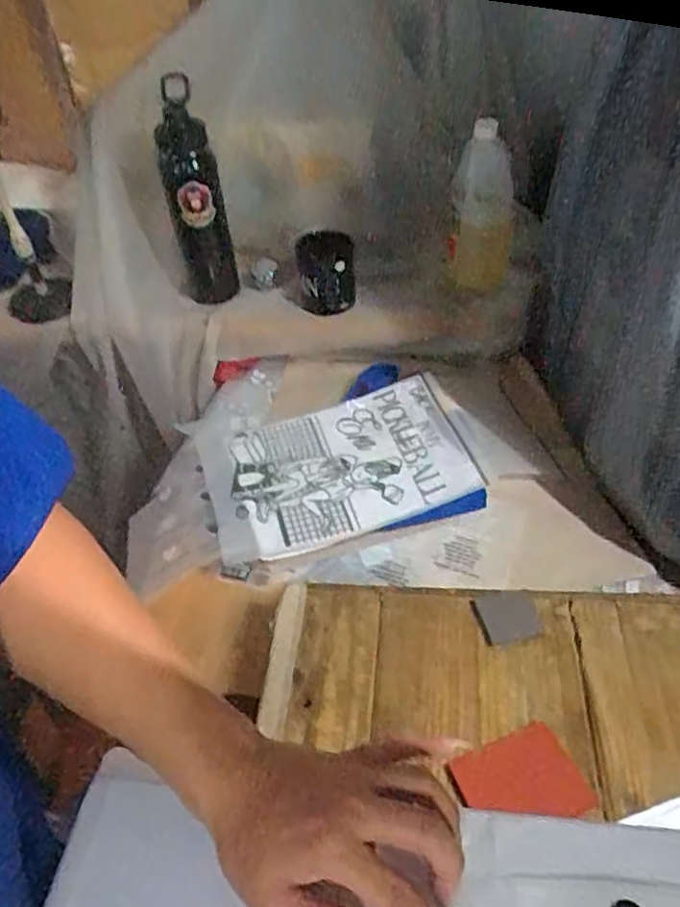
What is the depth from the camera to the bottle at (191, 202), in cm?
99.3
